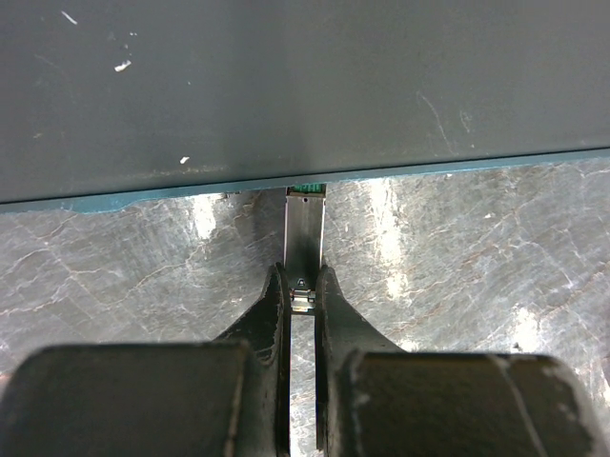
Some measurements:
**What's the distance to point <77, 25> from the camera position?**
3.2 in

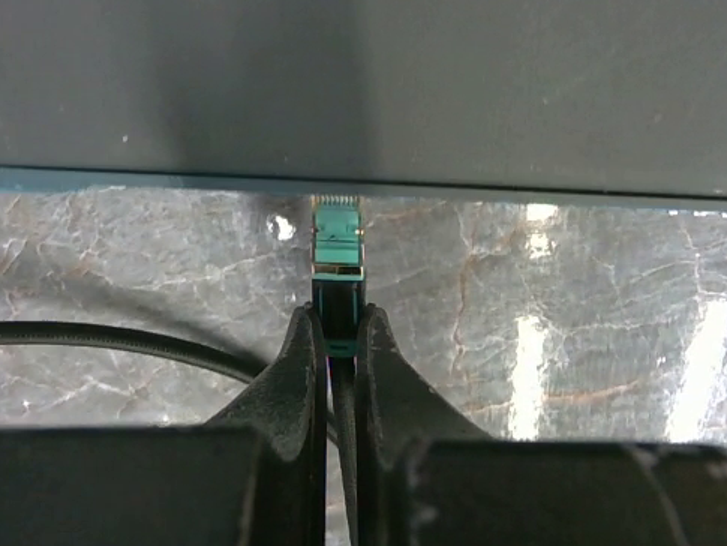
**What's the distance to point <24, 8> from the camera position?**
3.3 in

